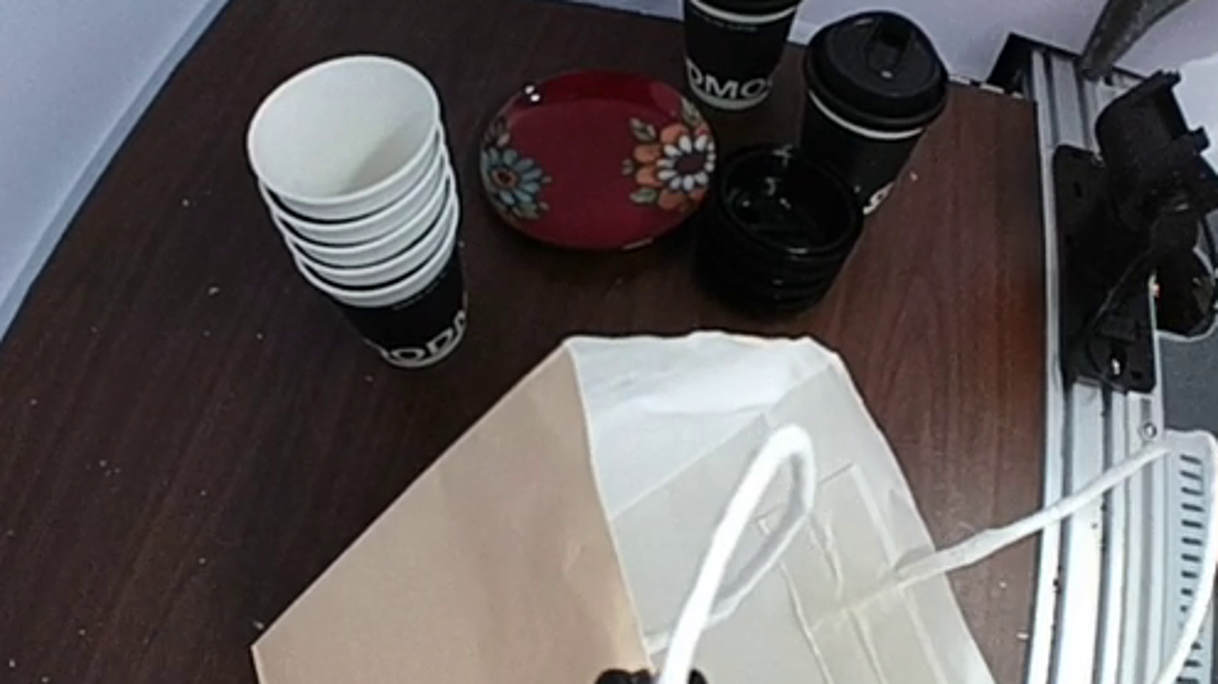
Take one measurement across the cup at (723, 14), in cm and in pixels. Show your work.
Physical size ≈ 7.1 cm
Edges: (685, 14), (793, 14)
Apparent size = 793 - 685 = 108 px
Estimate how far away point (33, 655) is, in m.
0.368
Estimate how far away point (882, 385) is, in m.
0.477
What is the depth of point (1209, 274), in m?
0.518
